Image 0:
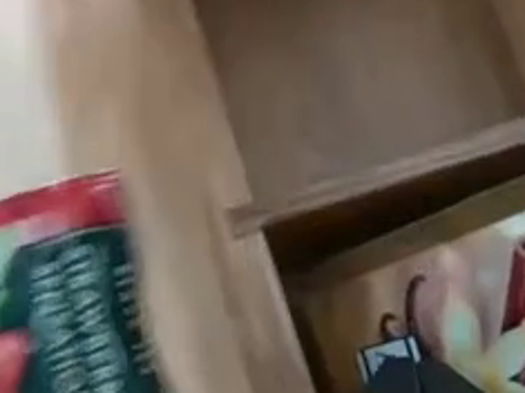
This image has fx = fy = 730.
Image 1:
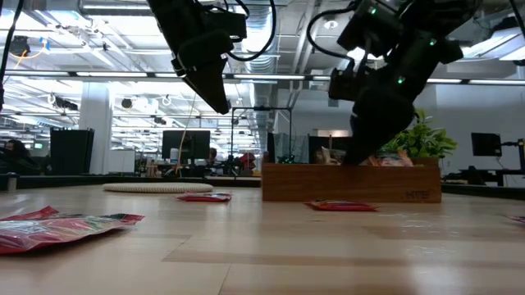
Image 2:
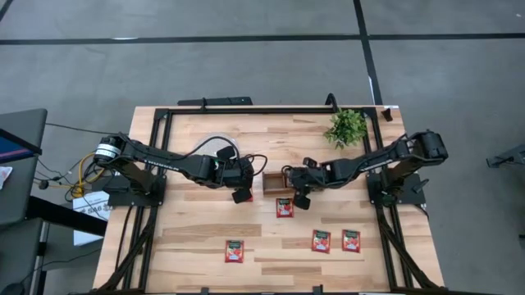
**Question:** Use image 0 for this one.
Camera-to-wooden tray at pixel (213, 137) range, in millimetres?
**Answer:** 114 millimetres

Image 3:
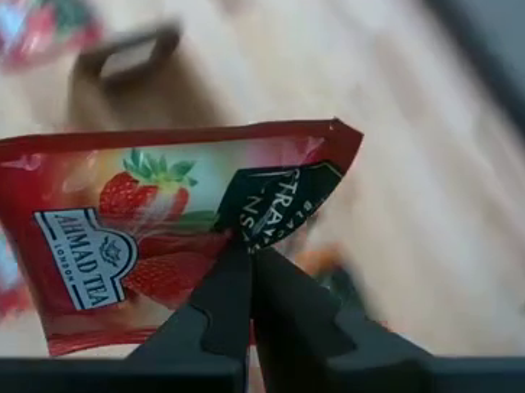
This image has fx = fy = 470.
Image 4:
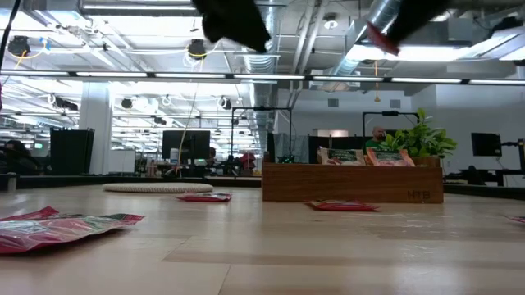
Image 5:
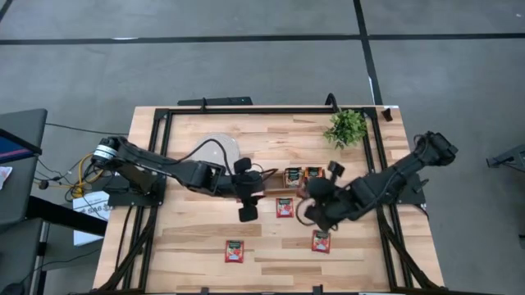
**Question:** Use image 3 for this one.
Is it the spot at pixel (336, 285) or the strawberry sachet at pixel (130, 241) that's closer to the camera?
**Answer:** The strawberry sachet at pixel (130, 241)

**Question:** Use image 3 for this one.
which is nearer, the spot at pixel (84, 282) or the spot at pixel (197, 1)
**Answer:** The spot at pixel (84, 282)

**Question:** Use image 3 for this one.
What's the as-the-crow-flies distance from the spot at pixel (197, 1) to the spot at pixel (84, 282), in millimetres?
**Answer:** 327 millimetres

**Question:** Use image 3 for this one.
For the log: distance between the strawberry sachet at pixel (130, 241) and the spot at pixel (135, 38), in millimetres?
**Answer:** 202 millimetres

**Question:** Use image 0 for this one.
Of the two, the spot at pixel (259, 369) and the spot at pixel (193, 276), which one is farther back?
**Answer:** The spot at pixel (193, 276)

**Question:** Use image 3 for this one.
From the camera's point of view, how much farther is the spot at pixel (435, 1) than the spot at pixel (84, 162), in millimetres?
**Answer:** 395 millimetres

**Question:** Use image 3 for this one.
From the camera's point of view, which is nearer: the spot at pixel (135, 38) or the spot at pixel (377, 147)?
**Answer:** The spot at pixel (135, 38)

